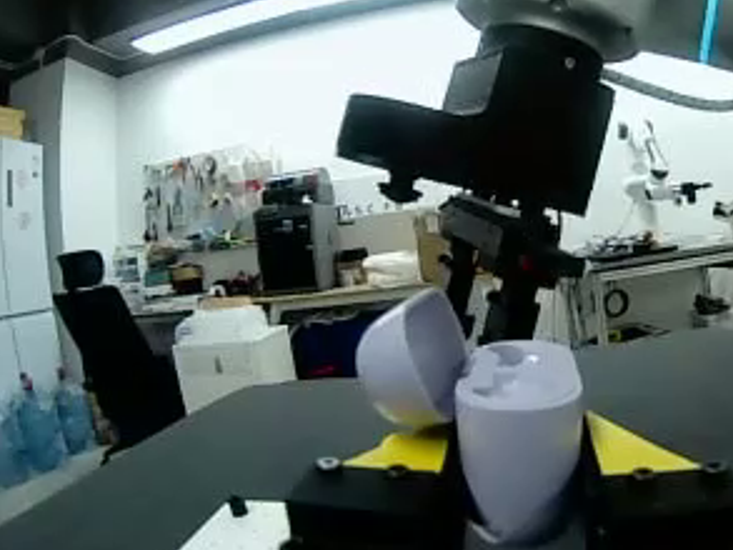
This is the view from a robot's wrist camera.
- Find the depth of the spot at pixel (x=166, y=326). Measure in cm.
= 340.0
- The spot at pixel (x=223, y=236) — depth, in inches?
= 136.6
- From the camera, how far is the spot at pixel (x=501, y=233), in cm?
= 21.3
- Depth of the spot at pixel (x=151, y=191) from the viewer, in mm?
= 3699
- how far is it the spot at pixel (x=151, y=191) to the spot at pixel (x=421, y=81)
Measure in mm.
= 2132
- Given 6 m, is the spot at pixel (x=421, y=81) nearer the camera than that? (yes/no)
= yes
